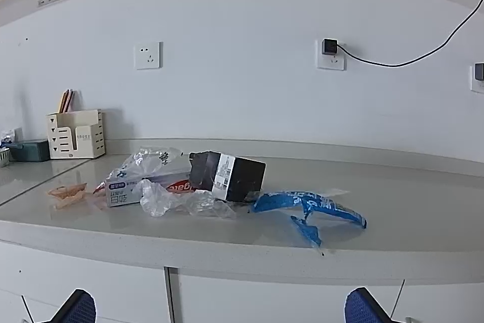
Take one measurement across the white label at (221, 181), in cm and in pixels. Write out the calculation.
Actual size: about 7.6 cm
Edges: (217, 197), (228, 155)
Size in pixels = sqrt((228 - 217)^2 + (197 - 155)^2) = 43 px
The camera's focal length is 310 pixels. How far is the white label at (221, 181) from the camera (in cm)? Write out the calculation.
Depth = focal length * actual size / size in pixels = 310 * 7.6 / 43 = 54.8 cm
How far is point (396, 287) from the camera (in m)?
0.438
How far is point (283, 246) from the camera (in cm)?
42.3
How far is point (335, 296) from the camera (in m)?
0.463
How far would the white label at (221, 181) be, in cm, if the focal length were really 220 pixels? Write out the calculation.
Depth = focal length * actual size / size in pixels = 220 * 7.6 / 43 = 38.9 cm
